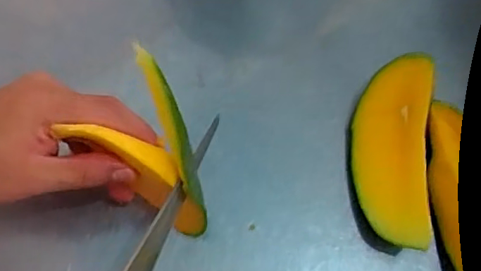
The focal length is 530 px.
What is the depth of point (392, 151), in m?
0.333
